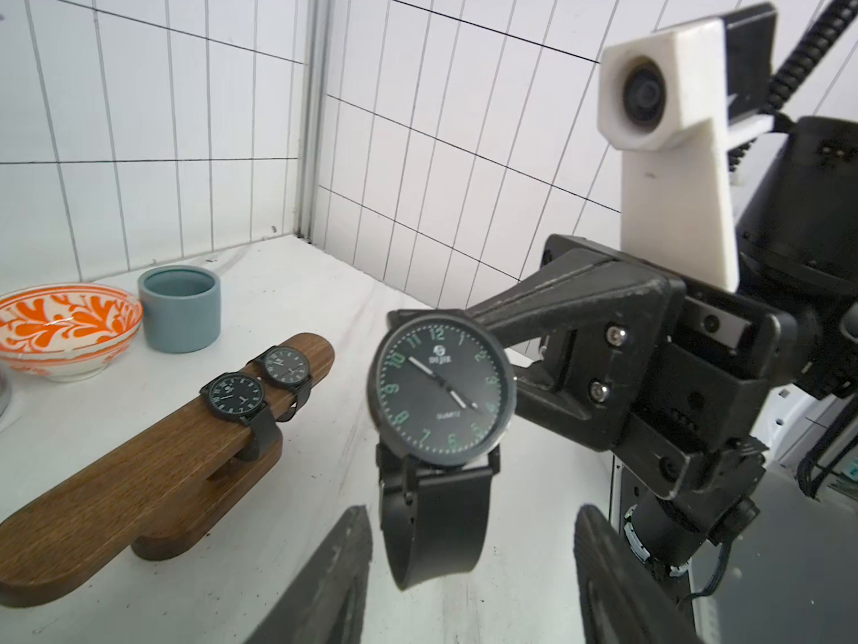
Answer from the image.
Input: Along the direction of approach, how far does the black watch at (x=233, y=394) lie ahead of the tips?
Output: Estimated 17.4 cm.
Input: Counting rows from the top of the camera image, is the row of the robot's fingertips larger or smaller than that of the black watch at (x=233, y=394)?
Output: The row number is larger for the robot's fingertips.
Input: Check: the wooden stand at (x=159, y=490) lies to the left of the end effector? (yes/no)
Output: Yes.
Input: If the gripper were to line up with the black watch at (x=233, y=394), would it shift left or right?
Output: Left, judging by the image.
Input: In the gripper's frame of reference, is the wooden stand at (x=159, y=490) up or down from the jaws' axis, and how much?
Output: It's 11.4 cm down.
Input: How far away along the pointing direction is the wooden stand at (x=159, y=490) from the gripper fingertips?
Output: The wooden stand at (x=159, y=490): 10.0 cm.
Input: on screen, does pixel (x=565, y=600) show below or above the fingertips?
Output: In the picture, pixel (x=565, y=600) is below the fingertips.
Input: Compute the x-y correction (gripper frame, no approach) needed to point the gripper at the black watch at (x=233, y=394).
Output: Move 18.1 cm left and 10.3 cm down.
